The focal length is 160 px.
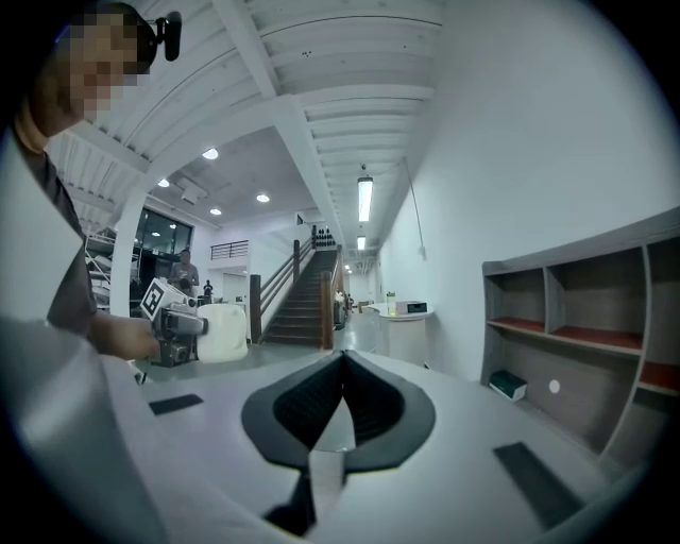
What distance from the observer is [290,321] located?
10.228ft

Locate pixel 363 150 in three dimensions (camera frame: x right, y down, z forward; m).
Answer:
(0.248, -1.475, 1.660)

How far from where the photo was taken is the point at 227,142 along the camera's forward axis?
10.566 ft

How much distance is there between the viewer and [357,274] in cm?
655.3

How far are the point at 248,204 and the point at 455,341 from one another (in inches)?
328.06

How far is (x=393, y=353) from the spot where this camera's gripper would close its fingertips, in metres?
1.243

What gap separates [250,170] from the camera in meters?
4.551

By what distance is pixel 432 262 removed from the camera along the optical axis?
4.637 feet

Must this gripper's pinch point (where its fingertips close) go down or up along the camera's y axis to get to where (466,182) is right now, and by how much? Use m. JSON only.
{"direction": "up", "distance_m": 0.617}

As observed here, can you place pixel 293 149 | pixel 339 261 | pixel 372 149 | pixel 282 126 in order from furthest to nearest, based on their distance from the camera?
pixel 339 261, pixel 372 149, pixel 293 149, pixel 282 126

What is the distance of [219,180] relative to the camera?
4.597 meters

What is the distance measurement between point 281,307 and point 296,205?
5.150 m

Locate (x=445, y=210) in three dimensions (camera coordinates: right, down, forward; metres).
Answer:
(0.804, -0.484, 1.094)

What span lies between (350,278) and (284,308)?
3.469 m

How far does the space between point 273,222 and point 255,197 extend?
4.651 ft

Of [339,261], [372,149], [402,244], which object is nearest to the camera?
[372,149]

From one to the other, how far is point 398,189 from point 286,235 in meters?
3.384

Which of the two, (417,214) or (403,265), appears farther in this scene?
(403,265)

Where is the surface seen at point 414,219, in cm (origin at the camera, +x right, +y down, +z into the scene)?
(84.9, -63.0, 176.6)

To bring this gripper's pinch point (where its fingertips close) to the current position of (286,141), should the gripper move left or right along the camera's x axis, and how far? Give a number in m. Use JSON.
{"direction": "left", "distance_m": 0.536}

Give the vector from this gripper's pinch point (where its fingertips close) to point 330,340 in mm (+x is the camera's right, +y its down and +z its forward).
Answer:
(-194, 1057, 2388)

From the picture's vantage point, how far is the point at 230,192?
5420mm

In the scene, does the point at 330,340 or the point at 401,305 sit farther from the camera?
the point at 330,340

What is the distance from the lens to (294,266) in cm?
467.6

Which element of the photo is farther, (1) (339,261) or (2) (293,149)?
(1) (339,261)

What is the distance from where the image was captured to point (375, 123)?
50.94 inches

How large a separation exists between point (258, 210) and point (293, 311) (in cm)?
608.0
